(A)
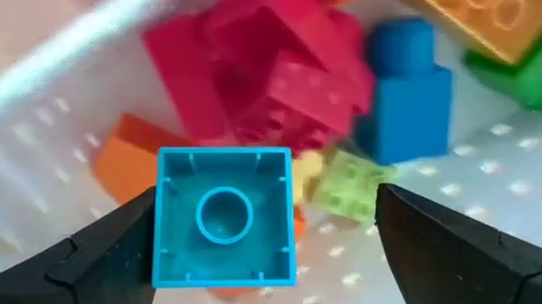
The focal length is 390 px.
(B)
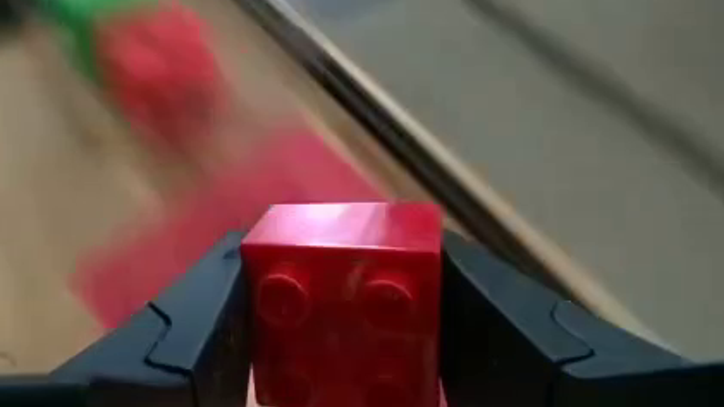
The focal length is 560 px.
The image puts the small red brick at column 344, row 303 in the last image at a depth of 9 centimetres.
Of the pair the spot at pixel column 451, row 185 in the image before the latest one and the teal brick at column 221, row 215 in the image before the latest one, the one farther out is the spot at pixel column 451, row 185 in the image before the latest one.
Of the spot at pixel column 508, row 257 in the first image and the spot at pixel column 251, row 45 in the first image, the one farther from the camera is the spot at pixel column 251, row 45 in the first image.
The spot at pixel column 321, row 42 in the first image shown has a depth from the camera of 13 centimetres.
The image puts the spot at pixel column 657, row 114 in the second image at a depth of 165 centimetres.
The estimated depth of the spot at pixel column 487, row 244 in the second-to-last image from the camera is 7 centimetres.
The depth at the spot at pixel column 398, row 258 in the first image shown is 10 centimetres.
